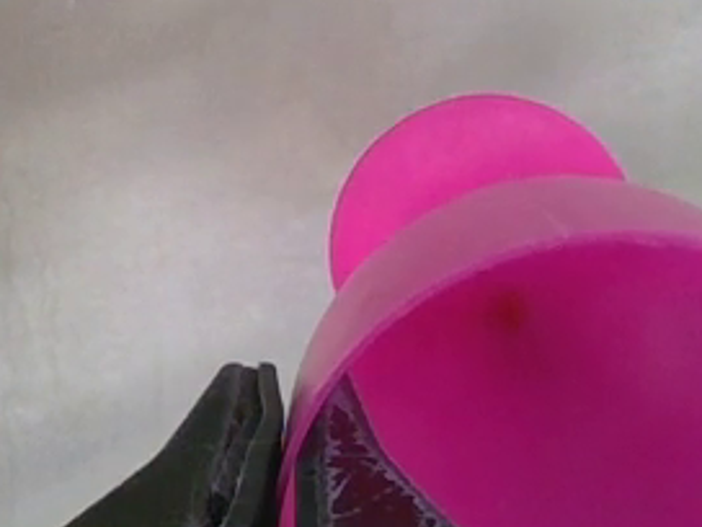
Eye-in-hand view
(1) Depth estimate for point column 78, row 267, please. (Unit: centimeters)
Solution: Point column 78, row 267 sits about 33.4 centimeters away.
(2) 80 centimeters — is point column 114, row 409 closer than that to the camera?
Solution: yep
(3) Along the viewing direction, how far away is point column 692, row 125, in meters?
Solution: 0.371 meters, roughly.
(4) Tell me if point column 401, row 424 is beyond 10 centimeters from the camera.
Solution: yep
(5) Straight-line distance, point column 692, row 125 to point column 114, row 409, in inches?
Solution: They're about 8.3 inches apart.
